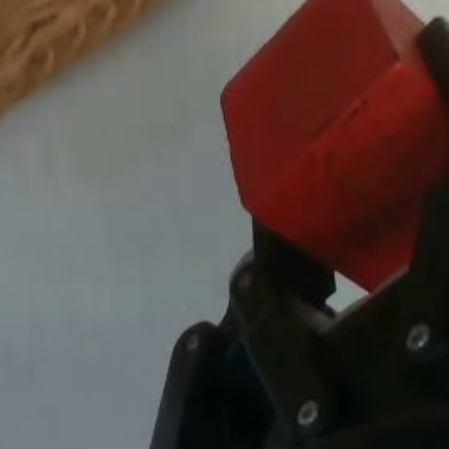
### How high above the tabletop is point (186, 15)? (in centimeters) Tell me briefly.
It's 0.0 centimetres up.

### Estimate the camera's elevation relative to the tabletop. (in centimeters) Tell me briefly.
The camera is at 37.1 centimetres.

